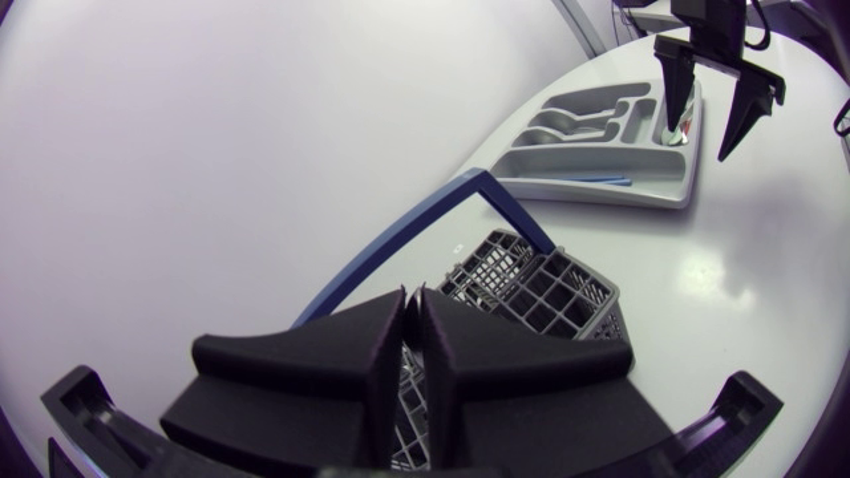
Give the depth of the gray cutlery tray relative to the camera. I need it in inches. about 15.0 inches
